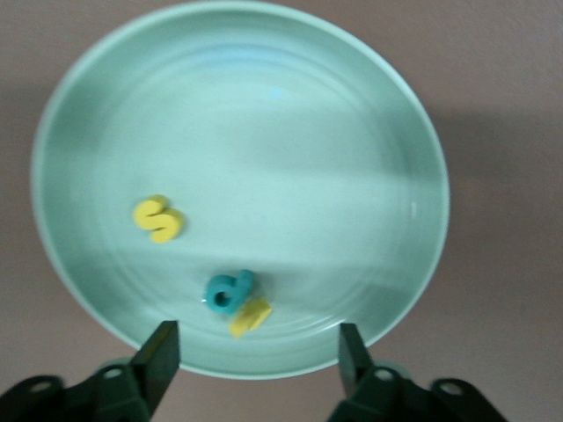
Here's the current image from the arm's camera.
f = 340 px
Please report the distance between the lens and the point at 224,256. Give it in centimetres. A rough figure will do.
20 cm.
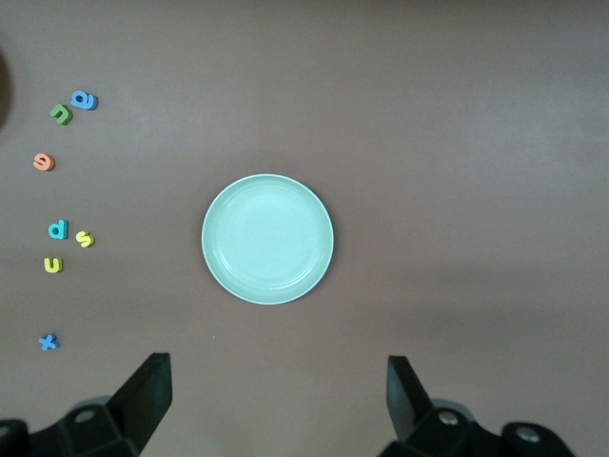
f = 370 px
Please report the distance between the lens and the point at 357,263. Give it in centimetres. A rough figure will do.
58 cm.
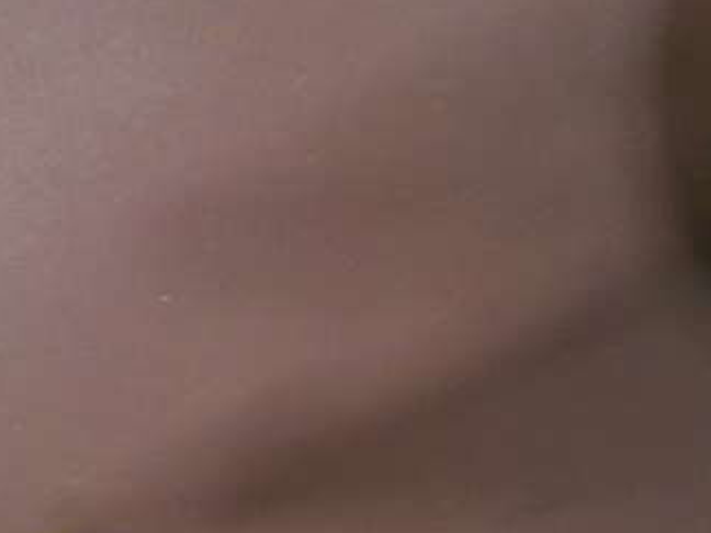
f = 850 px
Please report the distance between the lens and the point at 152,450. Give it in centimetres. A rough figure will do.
21 cm.
